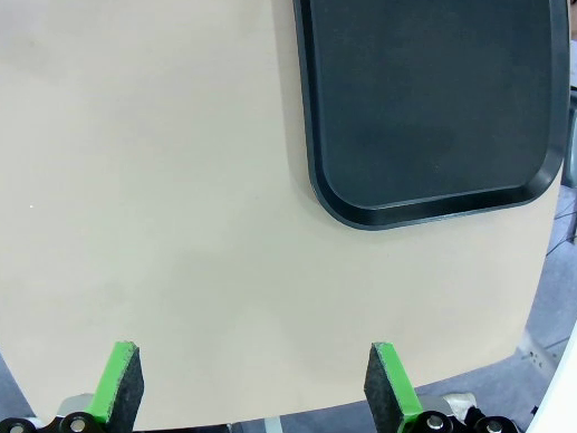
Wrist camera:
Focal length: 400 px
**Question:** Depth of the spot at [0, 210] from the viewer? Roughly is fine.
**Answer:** ~270 millimetres

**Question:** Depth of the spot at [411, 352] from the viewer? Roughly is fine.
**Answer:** ~407 millimetres

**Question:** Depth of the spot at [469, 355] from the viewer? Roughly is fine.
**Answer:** ~432 millimetres

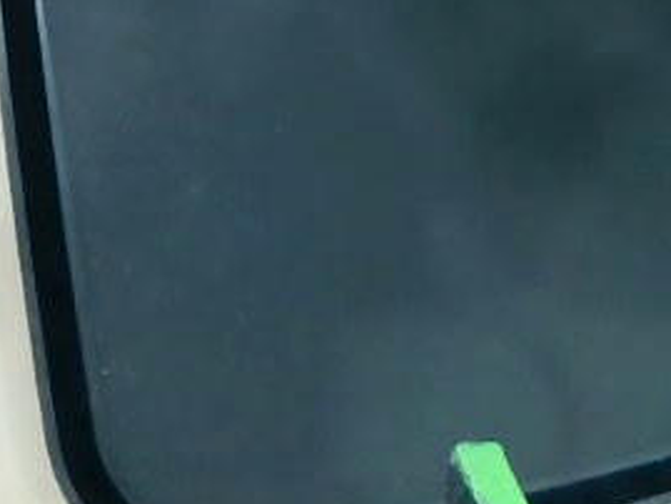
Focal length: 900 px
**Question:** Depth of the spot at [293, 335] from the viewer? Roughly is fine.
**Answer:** ~290 millimetres

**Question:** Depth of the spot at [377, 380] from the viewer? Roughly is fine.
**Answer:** ~291 millimetres

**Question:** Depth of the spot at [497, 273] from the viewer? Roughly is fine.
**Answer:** ~300 millimetres

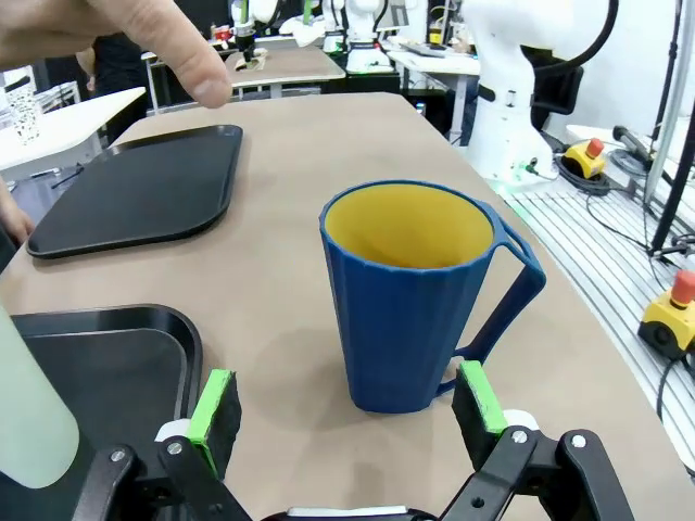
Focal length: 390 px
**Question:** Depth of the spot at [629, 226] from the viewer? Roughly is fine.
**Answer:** ~658 millimetres

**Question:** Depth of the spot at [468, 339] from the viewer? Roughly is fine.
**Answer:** ~268 millimetres

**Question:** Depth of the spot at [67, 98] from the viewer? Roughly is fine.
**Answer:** ~3145 millimetres

